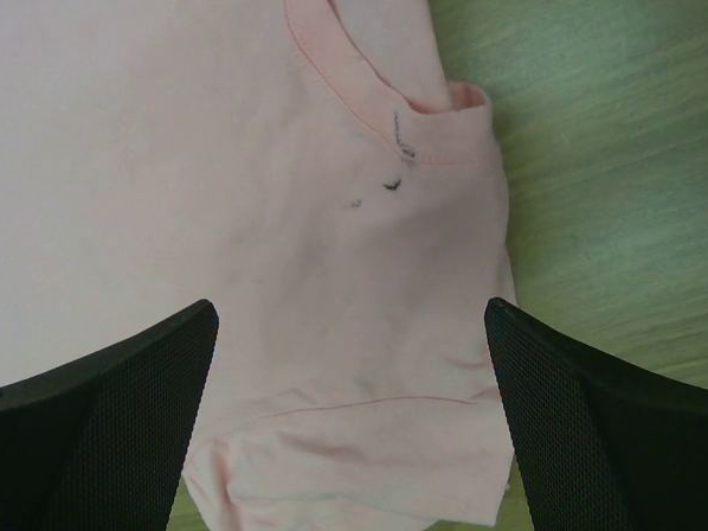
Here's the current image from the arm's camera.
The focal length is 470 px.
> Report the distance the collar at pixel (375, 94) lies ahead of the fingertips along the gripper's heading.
The forward distance from the fingertips along the tool axis to the collar at pixel (375, 94) is 4.2 inches.
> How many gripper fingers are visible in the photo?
two
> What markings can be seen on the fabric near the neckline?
There are a few small dark smudges or marks on the fabric near the neckline.
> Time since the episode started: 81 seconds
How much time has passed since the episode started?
81 seconds have passed since the episode started.
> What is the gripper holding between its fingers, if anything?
nothing visible
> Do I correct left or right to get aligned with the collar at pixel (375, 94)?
Compared with the jaws, the collar at pixel (375, 94) is off to the right.
